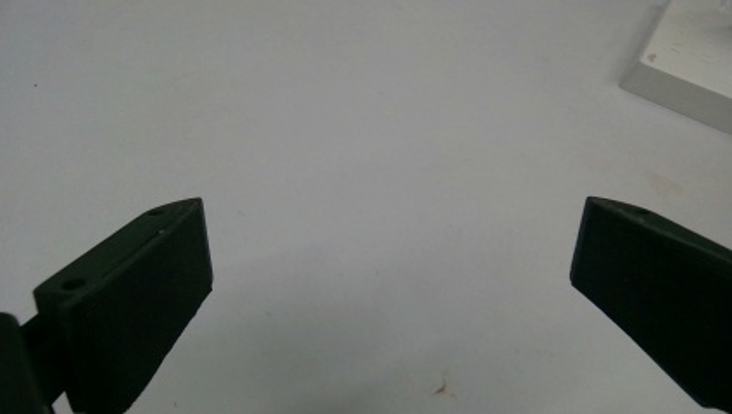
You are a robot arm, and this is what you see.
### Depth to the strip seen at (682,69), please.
28.4cm

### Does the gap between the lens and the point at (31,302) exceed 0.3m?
nope

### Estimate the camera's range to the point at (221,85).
24.7cm

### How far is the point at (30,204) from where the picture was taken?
17.9cm

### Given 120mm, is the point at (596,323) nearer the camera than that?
nope

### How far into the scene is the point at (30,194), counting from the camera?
18.2cm

